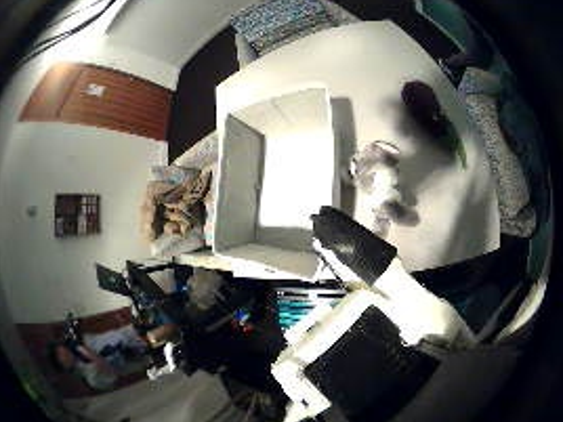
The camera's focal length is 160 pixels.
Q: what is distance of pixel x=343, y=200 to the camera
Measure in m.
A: The depth is 0.37 m.
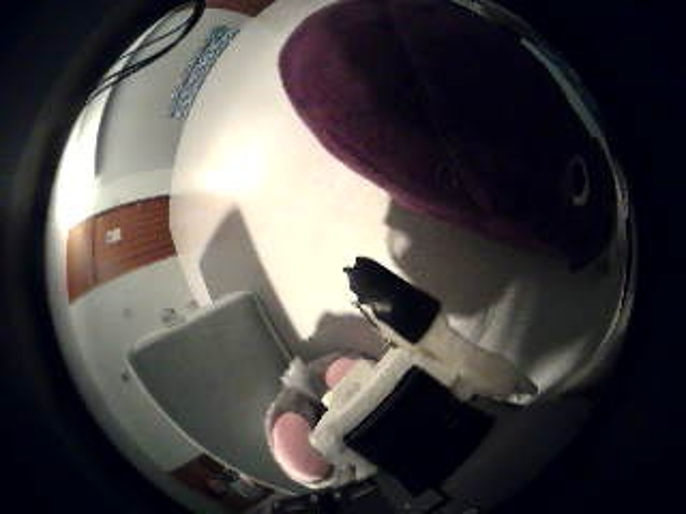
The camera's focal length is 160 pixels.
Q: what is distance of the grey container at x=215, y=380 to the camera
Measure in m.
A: The depth is 0.10 m.
